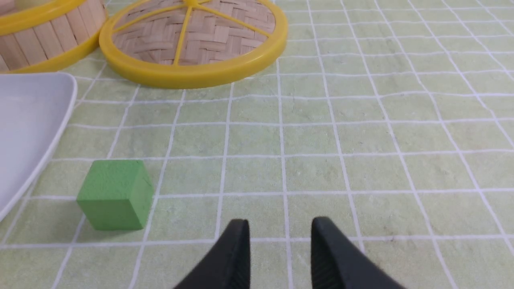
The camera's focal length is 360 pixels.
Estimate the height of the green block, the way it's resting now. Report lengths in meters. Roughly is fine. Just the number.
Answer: 0.04
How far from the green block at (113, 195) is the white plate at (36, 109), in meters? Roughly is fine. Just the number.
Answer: 0.17
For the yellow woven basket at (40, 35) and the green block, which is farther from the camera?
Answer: yellow woven basket
